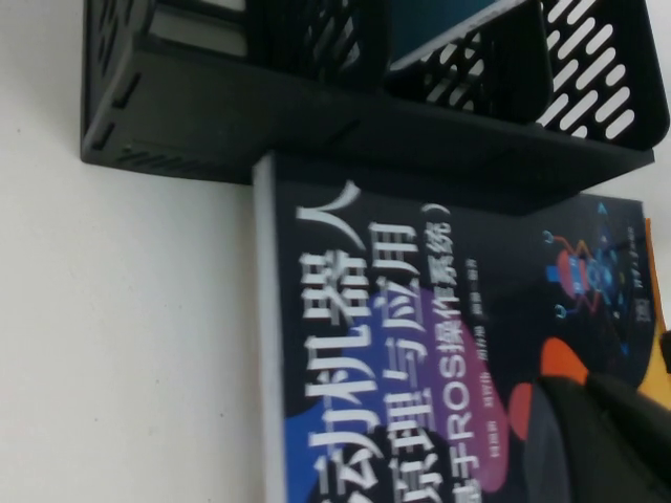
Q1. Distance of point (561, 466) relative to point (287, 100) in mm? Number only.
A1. 186

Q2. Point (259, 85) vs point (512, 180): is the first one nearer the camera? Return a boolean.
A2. true

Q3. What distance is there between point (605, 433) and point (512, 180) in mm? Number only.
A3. 277

